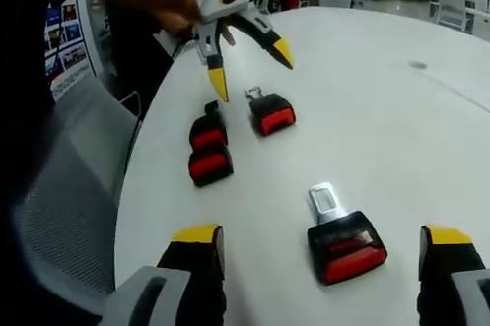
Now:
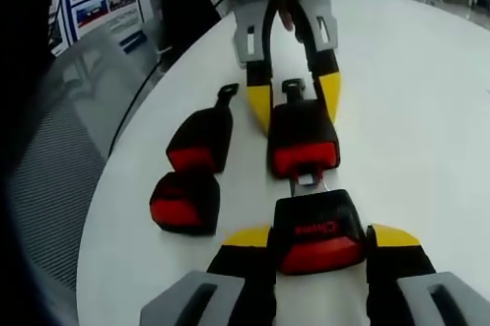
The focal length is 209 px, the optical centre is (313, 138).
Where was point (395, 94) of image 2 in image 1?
[324, 81]
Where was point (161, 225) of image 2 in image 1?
[197, 179]
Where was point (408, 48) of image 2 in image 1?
[332, 50]
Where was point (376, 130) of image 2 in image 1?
[313, 103]
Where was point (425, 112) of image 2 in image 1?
[345, 87]
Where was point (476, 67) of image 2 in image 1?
[389, 49]
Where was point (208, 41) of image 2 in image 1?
[173, 79]
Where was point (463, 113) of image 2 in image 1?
[374, 81]
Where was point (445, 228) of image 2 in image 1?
[366, 137]
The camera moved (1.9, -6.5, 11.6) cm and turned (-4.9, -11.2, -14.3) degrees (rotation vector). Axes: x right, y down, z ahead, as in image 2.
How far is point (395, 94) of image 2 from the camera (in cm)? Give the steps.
In image 1: (324, 81)
Lens distortion: too large to triangulate
Depth by eye ≈ 24.4 cm
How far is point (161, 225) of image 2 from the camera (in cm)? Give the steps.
In image 1: (197, 179)
Lens distortion: too large to triangulate
Depth by eye ≈ 11.3 cm
